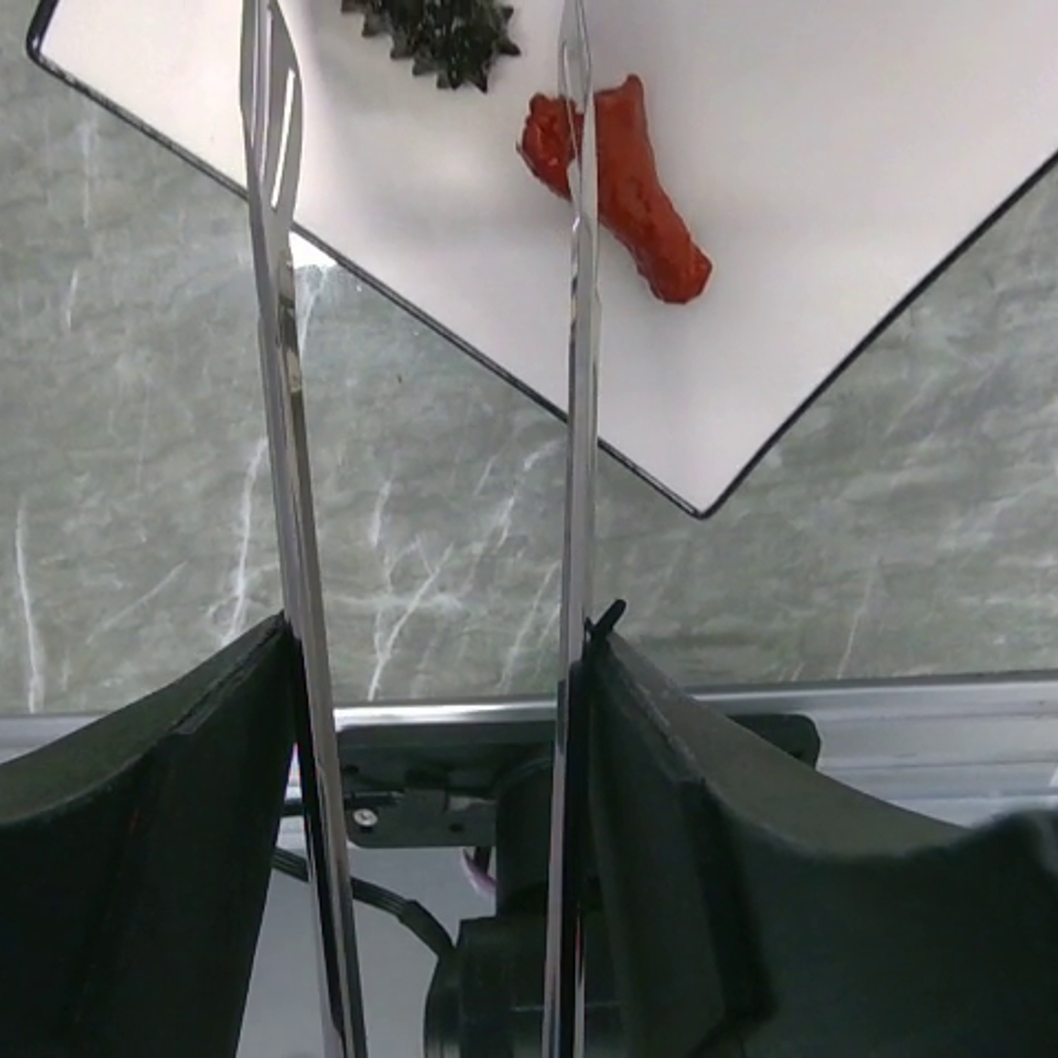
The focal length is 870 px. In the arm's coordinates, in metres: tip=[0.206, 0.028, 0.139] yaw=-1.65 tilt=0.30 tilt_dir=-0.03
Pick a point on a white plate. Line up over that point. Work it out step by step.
White plate: pixel (843, 142)
Going straight down, the gripper lands at: (468, 349)
Gap right in the image: about 0.094 m
Gap up in the image: about 0.063 m
Image right, in the arm's axes = (cos(yaw), sin(yaw)) = (cos(-1.65), sin(-1.65)) = (-0.079, -0.997)
Image up, in the arm's axes = (-sin(yaw), cos(yaw)) = (0.997, -0.079)
Move = gap right * image right + gap up * image up = 0.094 * (-0.079, -0.997) + 0.063 * (0.997, -0.079) = (0.055, -0.099) m
New position = tip + move = (0.206, 0.028) + (0.055, -0.099) = (0.261, -0.071) m
Length of the move = sqrt(0.055^2 + (-0.099)^2) = 0.113 m
Already lined up (within 0.02 m)? 0.113 >= 0.02, so no
